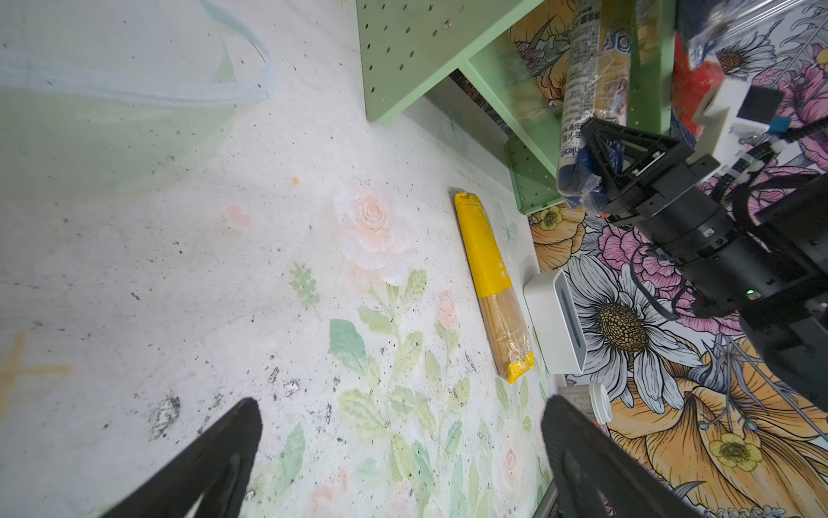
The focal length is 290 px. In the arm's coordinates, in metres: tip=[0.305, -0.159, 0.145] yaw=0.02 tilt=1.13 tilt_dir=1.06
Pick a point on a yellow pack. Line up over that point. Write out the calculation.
Yellow pack: at (493, 286)
Going straight down, the gripper lands at: (238, 407)
Error right in the image ~ 0.313 m
Error up in the image ~ 0.138 m
Image right, in the arm's axes = (cos(yaw), sin(yaw)) = (cos(0.02), sin(0.02)) = (1.000, 0.020)
Image up, in the arm's axes = (-sin(yaw), cos(yaw)) = (-0.020, 1.000)
Move = error right * image right + error up * image up = 0.313 * (1.000, 0.020) + 0.138 * (-0.020, 1.000) = (0.310, 0.144) m
Target = tip + move = (0.305, -0.159) + (0.310, 0.144) = (0.615, -0.015) m
Length of the move = sqrt(0.310**2 + 0.144**2) = 0.342 m
Already lined up (within 0.02 m)? 0.342 >= 0.02, so no
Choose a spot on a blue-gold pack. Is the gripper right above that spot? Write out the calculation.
Blue-gold pack: at (591, 89)
Going straight down, the gripper lands at: (238, 407)
Error right in the image ~ 0.204 m
Error up in the image ~ 0.268 m
Image right, in the arm's axes = (cos(yaw), sin(yaw)) = (cos(0.02), sin(0.02)) = (1.000, 0.020)
Image up, in the arm's axes = (-sin(yaw), cos(yaw)) = (-0.020, 1.000)
Move = error right * image right + error up * image up = 0.204 * (1.000, 0.020) + 0.268 * (-0.020, 1.000) = (0.199, 0.272) m
Target = tip + move = (0.305, -0.159) + (0.199, 0.272) = (0.504, 0.113) m
Length of the move = sqrt(0.199**2 + 0.272**2) = 0.337 m
Lined up (within 0.02 m)? 0.337 >= 0.02, so no
